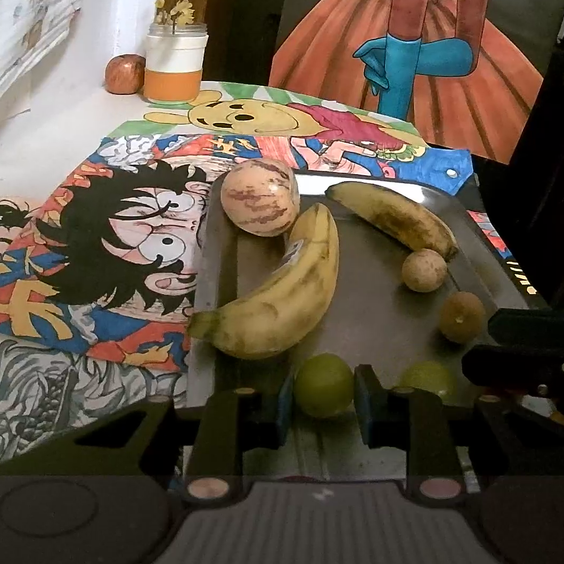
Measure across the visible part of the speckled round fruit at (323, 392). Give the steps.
Actual size ≈ 2.6 cm
Endpoints: (323, 353), (323, 418)
Size in the image = 418 - 353 = 65 px
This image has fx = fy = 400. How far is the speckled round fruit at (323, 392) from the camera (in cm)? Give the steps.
Depth = focal length * actual size / size in the image = 400 * 2.6 / 65 = 16.0 cm
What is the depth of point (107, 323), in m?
0.18
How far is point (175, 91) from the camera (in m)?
0.46
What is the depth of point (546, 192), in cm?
92.2
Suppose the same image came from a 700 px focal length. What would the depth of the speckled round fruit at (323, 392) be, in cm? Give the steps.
Depth = focal length * actual size / size in the image = 700 * 2.6 / 65 = 28.0 cm
